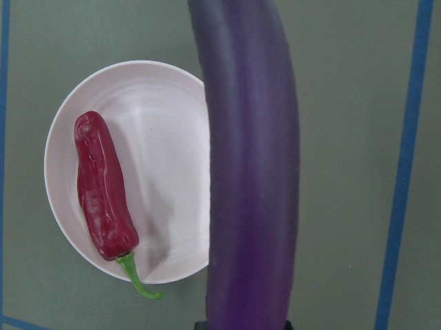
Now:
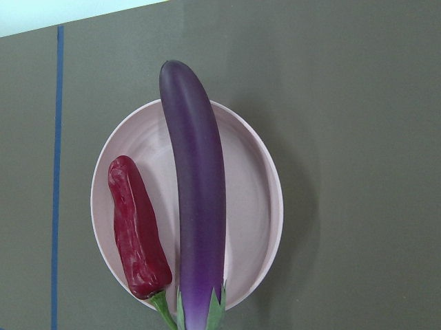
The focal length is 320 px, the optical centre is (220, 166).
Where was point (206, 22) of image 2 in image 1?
out of view
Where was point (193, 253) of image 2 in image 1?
moved
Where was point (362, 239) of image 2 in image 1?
[358, 230]
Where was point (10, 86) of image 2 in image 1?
out of view
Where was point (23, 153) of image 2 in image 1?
out of view
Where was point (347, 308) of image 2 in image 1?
[333, 299]
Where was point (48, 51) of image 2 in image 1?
out of view
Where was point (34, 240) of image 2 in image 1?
out of view
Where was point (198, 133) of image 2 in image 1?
moved
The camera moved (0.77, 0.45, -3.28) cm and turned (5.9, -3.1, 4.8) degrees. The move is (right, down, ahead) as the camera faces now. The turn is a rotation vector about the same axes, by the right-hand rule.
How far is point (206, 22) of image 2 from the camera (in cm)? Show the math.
Same point in image 1: out of view, so can't triangulate
Depth by eye ≈ 33.7 cm
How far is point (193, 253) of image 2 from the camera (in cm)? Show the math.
Same point in image 1: it moved, so can't triangulate
Depth by eye ≈ 26.0 cm
